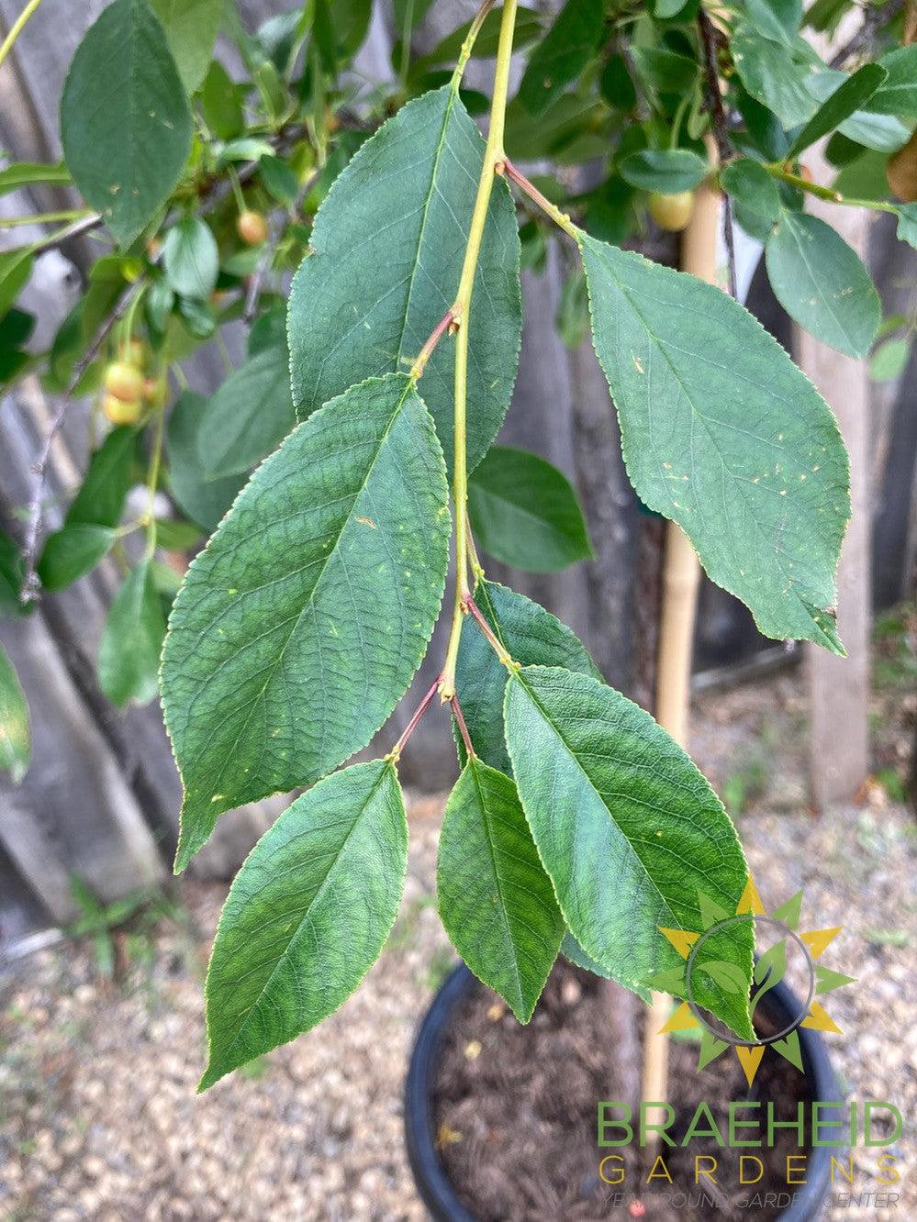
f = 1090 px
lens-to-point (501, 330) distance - 0.27 meters
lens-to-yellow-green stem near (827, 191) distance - 0.29 meters
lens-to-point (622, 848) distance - 0.24 meters
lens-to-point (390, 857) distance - 0.24 meters
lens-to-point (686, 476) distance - 0.25 meters
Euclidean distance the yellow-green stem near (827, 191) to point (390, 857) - 0.21 meters
